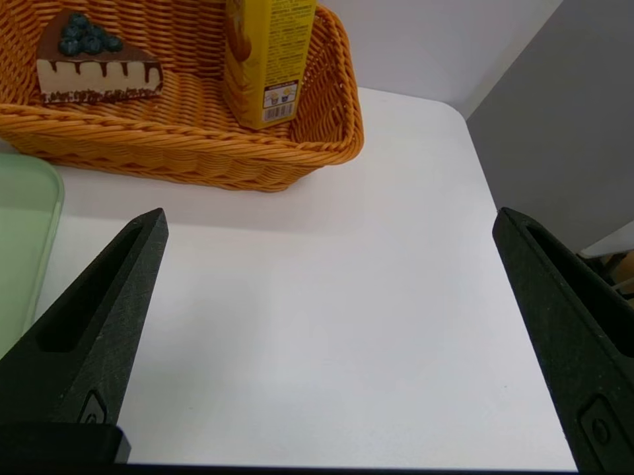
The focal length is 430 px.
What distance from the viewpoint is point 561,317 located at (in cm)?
9.0

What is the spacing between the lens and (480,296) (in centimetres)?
38.9

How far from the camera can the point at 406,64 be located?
48.0cm

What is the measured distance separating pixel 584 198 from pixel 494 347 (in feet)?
1.604

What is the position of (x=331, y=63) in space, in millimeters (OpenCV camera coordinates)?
(12, -155, 383)

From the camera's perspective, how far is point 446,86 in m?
0.514

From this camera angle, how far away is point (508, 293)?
0.401 meters

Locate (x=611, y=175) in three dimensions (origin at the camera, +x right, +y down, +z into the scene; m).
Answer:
(0.448, -0.094, 0.678)

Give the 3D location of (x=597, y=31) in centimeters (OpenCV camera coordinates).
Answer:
(32.6, -24.1, 51.7)

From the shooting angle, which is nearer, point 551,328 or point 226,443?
point 551,328

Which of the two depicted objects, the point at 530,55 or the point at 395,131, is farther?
the point at 530,55

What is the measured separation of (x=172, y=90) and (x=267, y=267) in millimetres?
197

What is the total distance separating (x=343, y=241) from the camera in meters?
0.377

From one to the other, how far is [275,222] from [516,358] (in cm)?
23.1

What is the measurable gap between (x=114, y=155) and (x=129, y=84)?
0.080 metres

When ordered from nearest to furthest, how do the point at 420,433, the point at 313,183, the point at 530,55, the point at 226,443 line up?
the point at 226,443 < the point at 420,433 < the point at 313,183 < the point at 530,55

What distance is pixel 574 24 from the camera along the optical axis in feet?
1.691

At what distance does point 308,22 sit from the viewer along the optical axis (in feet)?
1.042

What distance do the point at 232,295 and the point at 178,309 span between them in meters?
0.041

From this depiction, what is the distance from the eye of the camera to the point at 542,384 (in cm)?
35.8

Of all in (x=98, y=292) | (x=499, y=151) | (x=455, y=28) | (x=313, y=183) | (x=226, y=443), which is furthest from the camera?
(x=499, y=151)

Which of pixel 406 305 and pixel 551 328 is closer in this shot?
pixel 551 328

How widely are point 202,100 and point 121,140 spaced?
15.5 centimetres
